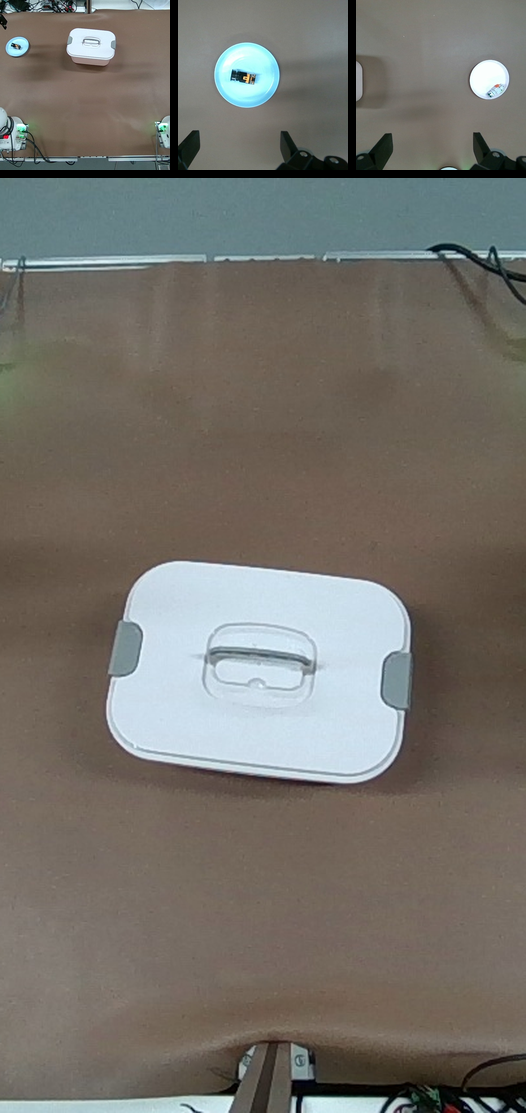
(1) In a straight line, how far is the orange switch near (243,77) from the fingertips, in cm? Just the number.
Solution: 22.7
